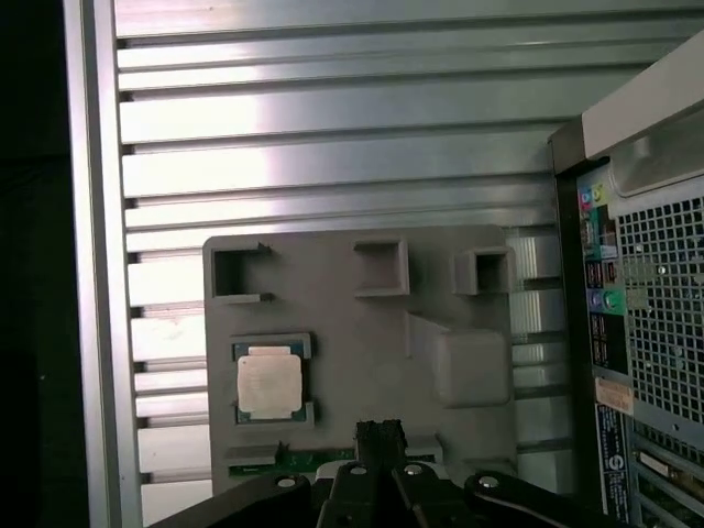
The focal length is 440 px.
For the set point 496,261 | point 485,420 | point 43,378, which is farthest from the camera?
point 43,378

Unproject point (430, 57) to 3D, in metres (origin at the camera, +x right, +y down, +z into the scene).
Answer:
(0.060, -0.158, 0.323)

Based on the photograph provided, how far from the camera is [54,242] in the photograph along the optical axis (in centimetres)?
111.6

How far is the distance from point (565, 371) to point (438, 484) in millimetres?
249

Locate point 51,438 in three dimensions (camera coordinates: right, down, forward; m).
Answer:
(-0.775, 0.436, 1.114)

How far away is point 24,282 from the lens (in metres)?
1.116

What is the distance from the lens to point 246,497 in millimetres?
103

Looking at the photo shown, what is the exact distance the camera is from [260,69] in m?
0.320

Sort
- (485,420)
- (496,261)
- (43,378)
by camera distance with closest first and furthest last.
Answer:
(496,261) → (485,420) → (43,378)

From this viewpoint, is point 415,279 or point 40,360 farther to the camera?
point 40,360

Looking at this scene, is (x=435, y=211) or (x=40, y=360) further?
(x=40, y=360)

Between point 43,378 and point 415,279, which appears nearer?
point 415,279

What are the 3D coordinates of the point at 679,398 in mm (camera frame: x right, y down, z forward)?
(171, 67, 224)

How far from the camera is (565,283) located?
0.993 feet

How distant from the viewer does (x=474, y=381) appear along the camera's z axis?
17.2cm

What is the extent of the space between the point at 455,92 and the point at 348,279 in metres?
0.160

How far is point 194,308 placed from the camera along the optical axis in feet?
1.034

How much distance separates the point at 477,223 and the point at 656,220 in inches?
4.47

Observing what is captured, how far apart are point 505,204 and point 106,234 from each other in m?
0.293

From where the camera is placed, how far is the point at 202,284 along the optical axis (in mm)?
312

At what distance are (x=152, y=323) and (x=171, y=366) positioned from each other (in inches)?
1.33

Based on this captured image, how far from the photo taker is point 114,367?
31.2 cm

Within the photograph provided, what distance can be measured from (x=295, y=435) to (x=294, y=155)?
0.201m
